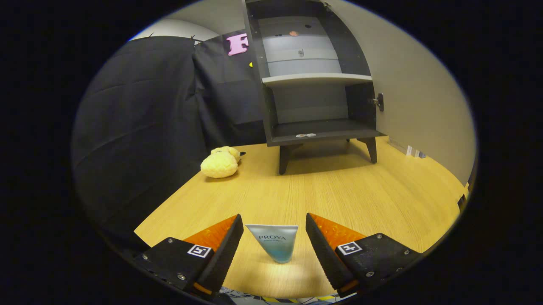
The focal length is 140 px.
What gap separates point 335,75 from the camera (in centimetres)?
29.0

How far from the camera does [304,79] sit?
0.335m

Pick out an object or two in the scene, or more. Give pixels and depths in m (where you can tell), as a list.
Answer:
- small pale blue tube [274,242]
- dark cabinet [314,85]
- dark bottom floor [326,129]: 0.439 m
- yellow plush toy [221,163]: 0.435 m
- wooden table [339,199]: 0.291 m

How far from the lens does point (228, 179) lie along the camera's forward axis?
45.0cm

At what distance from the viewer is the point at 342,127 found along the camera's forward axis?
43.5 cm

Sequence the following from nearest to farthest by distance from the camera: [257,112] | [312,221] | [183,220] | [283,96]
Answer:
[312,221] → [183,220] → [283,96] → [257,112]

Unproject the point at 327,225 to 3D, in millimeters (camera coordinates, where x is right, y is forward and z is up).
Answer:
(50, 107, -79)

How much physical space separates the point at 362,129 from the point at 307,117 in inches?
10.71

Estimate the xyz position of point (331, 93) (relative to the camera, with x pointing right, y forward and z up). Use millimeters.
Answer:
(254, 524, 313)

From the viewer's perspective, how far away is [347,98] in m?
0.514

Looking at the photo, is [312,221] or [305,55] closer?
[312,221]

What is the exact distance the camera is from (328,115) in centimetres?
57.6

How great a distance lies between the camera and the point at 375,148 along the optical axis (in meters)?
0.382

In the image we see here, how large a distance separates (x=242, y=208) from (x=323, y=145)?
1.563 ft

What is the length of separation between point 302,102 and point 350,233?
0.590 metres

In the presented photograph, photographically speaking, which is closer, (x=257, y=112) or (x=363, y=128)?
(x=363, y=128)

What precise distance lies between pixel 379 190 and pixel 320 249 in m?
0.312

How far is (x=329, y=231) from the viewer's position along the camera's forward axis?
9.6cm
